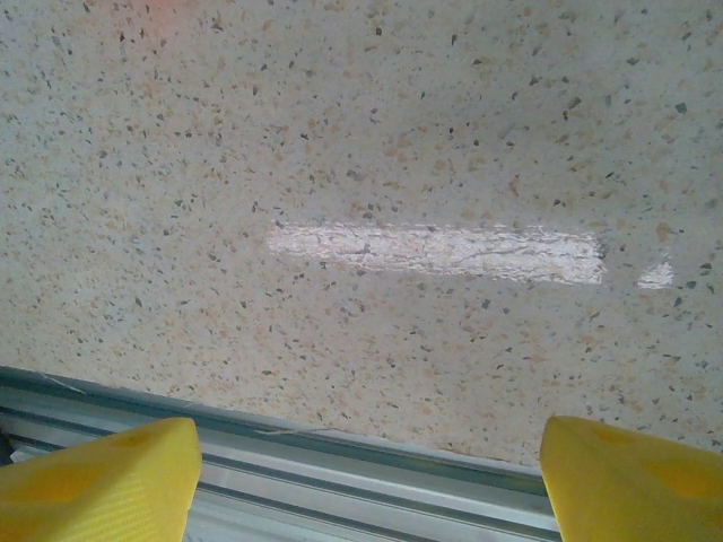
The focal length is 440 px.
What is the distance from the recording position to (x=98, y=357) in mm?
251

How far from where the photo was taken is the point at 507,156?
133mm

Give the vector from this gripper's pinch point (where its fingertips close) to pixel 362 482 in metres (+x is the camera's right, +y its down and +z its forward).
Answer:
(-0.002, 0.073, 0.137)

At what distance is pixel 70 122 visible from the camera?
17.8cm

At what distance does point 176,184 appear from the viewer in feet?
0.58

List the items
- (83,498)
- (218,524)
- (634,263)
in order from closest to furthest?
(83,498), (634,263), (218,524)

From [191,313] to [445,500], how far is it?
0.15 metres

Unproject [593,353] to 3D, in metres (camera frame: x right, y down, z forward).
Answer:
(0.081, 0.028, 0.154)

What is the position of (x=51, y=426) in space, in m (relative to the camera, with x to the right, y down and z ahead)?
(-0.221, 0.107, 0.310)

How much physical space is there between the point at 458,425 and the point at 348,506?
9.7cm

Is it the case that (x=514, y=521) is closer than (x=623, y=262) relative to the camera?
No

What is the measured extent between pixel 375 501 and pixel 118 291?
0.566 feet

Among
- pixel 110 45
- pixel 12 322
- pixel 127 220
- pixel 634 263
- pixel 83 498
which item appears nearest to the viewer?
pixel 83 498

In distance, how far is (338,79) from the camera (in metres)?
0.14

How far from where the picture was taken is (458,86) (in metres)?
0.13

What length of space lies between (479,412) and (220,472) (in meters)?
0.17

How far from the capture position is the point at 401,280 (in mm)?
165

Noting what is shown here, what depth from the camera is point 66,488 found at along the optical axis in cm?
6.9

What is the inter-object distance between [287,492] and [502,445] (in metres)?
0.14

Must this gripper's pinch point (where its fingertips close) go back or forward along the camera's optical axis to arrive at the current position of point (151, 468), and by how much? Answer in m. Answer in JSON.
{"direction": "back", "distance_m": 0.019}

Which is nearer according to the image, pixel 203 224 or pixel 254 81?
pixel 254 81

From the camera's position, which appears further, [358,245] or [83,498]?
[358,245]

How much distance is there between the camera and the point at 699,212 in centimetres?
12.4

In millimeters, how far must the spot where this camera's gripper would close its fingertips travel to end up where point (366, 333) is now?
89

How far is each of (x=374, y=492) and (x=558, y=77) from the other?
20.9cm

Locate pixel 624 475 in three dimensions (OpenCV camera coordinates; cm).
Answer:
(3.9, 3.0, 6.6)

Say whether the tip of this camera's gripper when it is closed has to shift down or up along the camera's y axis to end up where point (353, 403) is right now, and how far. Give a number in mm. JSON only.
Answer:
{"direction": "down", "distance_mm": 24}
